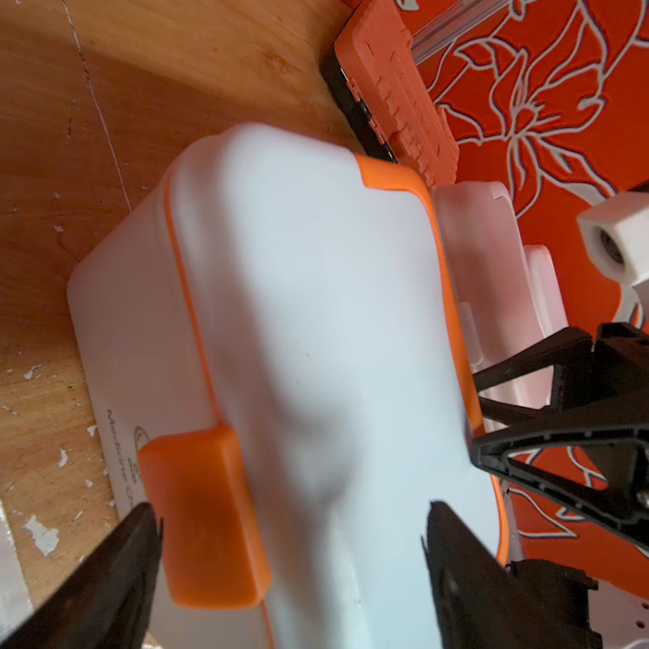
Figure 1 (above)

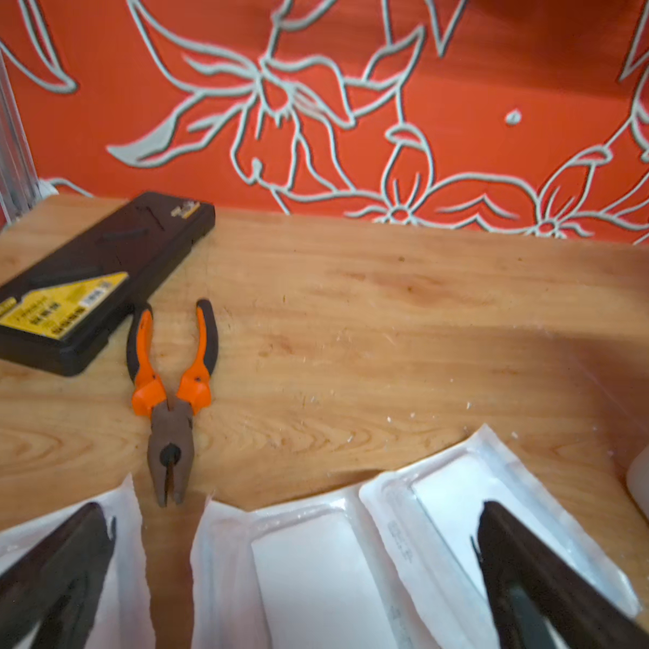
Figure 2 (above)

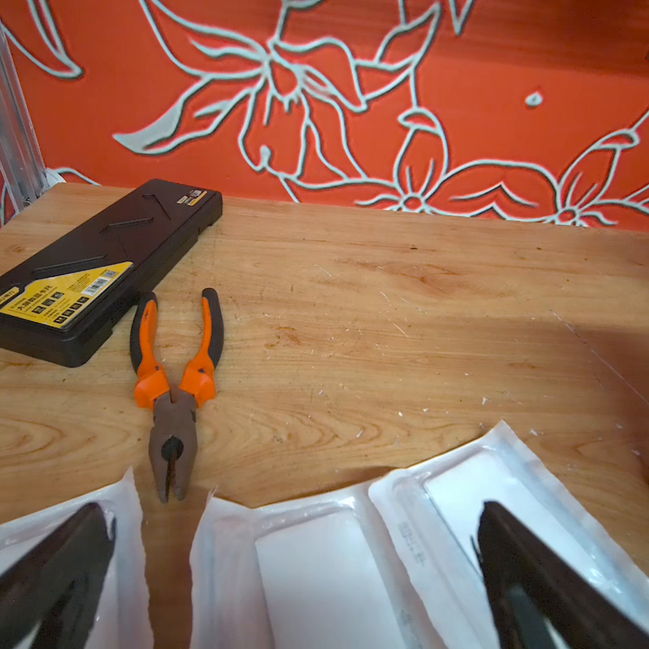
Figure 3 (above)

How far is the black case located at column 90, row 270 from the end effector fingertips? Approximately 25.7 centimetres.
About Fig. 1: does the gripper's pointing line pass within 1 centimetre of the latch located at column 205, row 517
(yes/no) No.
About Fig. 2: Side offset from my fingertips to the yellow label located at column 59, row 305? 17.0 centimetres left.
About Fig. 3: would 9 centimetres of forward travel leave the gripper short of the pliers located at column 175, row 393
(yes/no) Yes.
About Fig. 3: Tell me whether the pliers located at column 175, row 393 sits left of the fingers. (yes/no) Yes.
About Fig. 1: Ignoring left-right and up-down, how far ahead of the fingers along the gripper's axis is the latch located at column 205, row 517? Approximately 0.6 centimetres.
